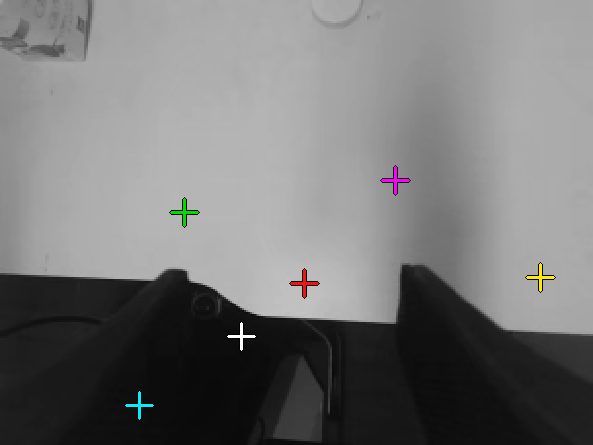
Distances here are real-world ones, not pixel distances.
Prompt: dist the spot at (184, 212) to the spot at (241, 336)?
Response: 110mm

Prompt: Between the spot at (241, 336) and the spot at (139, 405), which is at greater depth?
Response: The spot at (241, 336)

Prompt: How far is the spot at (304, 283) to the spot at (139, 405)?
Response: 268mm

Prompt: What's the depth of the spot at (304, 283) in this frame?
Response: 351mm

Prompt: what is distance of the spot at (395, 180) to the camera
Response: 342mm

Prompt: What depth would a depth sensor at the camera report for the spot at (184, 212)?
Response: 365mm

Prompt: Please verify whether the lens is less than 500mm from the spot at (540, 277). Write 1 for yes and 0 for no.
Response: 1

